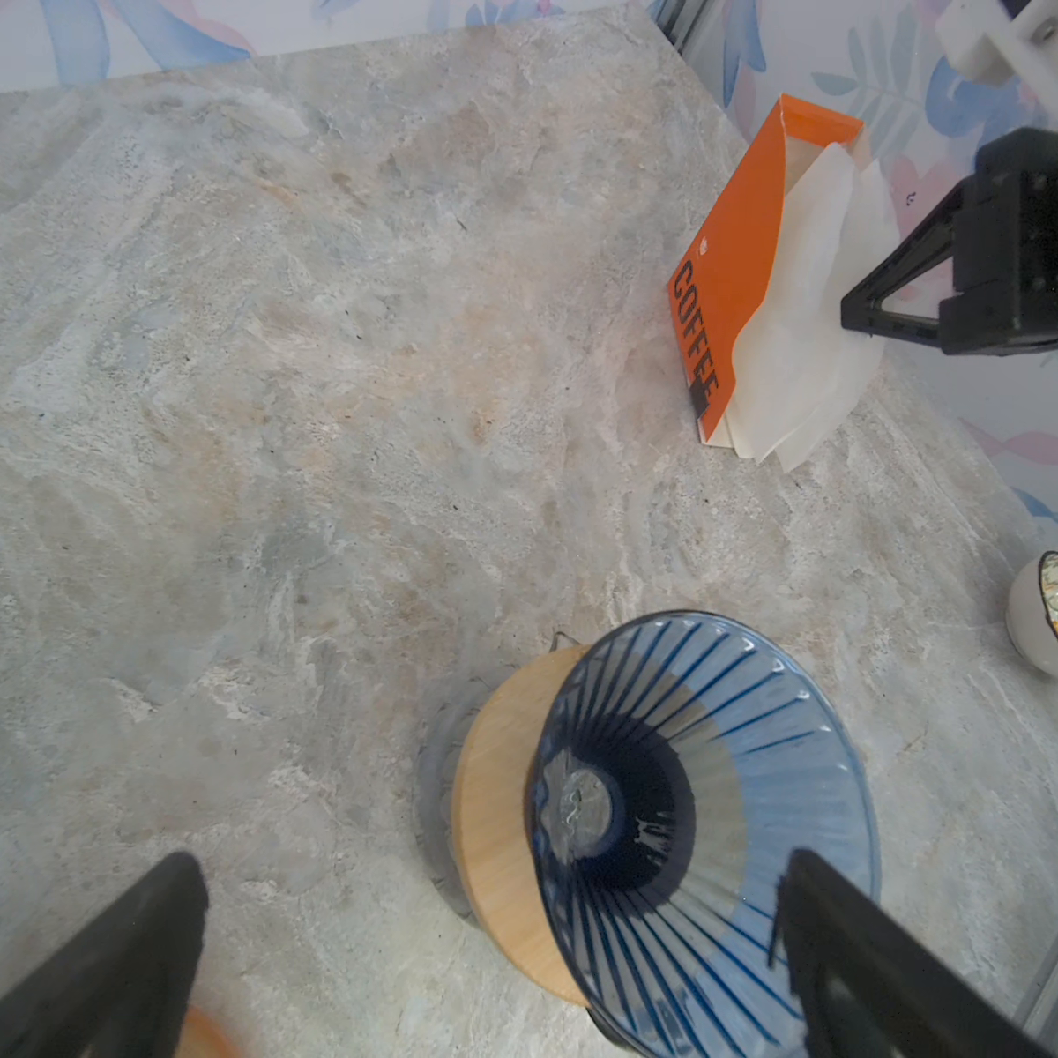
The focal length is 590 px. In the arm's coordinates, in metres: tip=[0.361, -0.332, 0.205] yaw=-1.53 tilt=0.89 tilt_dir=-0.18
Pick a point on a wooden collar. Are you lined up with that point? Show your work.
Wooden collar: at (489, 825)
Going straight down, the gripper lands at: (373, 835)
Error right in the image ≈ 0.024 m
Error up in the image ≈ 0.006 m
Image right, in the arm's axes = (cos(yaw), sin(yaw)) = (cos(-1.53), sin(-1.53)) = (0.041, -0.999)
Image up, in the arm's axes = (-sin(yaw), cos(yaw)) = (0.999, 0.041)
Move = error right · image right + error up · image up = 0.024 · (0.041, -0.999) + 0.006 · (0.999, 0.041) = (0.007, -0.024) m
New position = tip + move = (0.361, -0.332) + (0.007, -0.024) = (0.368, -0.356) m
Length of the move = √(0.007² + (-0.024)²) = 0.025 m
Lined up (within 0.02 m)? 0.025 ≥ 0.02, so no
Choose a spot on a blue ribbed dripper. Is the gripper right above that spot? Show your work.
Blue ribbed dripper: at (694, 825)
Going straight down, the gripper lands at: (373, 835)
Error right in the image ≈ 0.091 m
Error up in the image ≈ 0.004 m
Image right, in the arm's axes = (cos(yaw), sin(yaw)) = (cos(-1.53), sin(-1.53)) = (0.041, -0.999)
Image up, in the arm's axes = (-sin(yaw), cos(yaw)) = (0.999, 0.041)
Move = error right · image right + error up · image up = 0.091 · (0.041, -0.999) + 0.004 · (0.999, 0.041) = (0.008, -0.091) m
New position = tip + move = (0.361, -0.332) + (0.008, -0.091) = (0.369, -0.423) m
Length of the move = √(0.008² + (-0.091)²) = 0.091 m
Lined up (within 0.02 m)? 0.091 ≥ 0.02, so no
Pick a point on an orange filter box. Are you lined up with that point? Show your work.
Orange filter box: at (727, 274)
Going straight down, the gripper lands at: (373, 835)
Error right in the image ≈ 0.190 m
Error up in the image ≈ 0.292 m
Image right, in the arm's axes = (cos(yaw), sin(yaw)) = (cos(-1.53), sin(-1.53)) = (0.041, -0.999)
Image up, in the arm's axes = (-sin(yaw), cos(yaw)) = (0.999, 0.041)
Move = error right · image right + error up · image up = 0.190 · (0.041, -0.999) + 0.292 · (0.999, 0.041) = (0.299, -0.178) m
New position = tip + move = (0.361, -0.332) + (0.299, -0.178) = (0.660, -0.510) m
Length of the move = √(0.299² + (-0.178)²) = 0.348 m
Lined up (within 0.02 m)? 0.348 ≥ 0.02, so no
